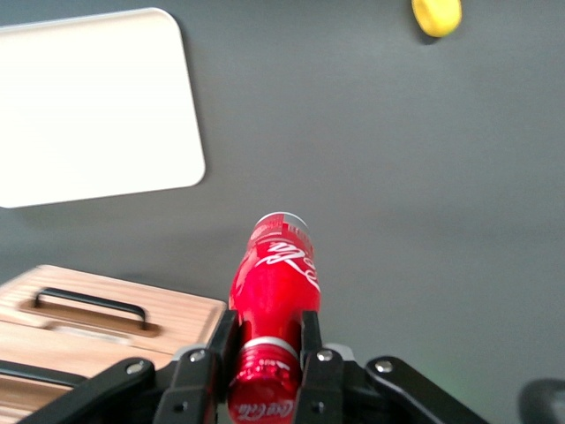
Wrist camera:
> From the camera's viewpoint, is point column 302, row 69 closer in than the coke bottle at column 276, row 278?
no
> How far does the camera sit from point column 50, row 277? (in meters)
0.57 m
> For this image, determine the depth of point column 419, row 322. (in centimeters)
64 cm
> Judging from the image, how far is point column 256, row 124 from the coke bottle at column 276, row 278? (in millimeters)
416 mm
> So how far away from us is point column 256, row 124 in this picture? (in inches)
21 in
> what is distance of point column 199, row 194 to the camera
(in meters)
0.57 m
